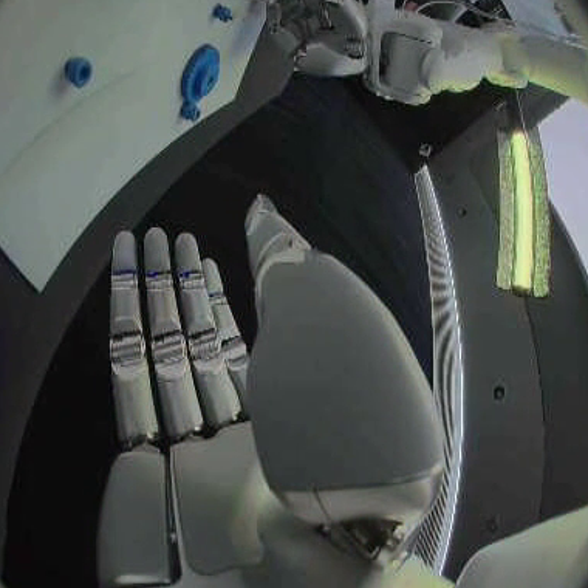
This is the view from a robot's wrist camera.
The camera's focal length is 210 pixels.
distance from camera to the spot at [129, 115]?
120 millimetres
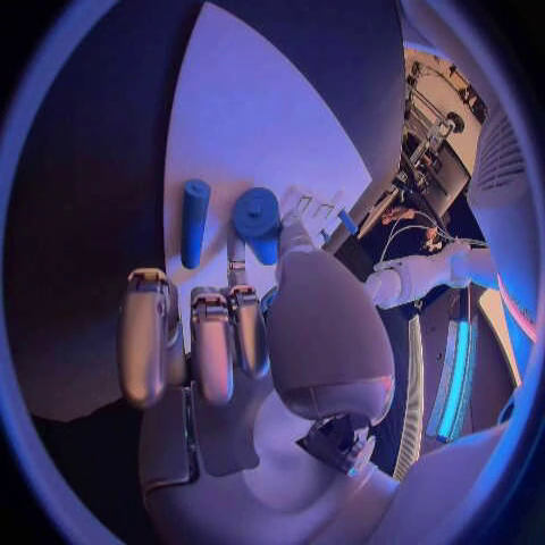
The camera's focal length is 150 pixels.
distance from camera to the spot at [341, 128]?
115 millimetres
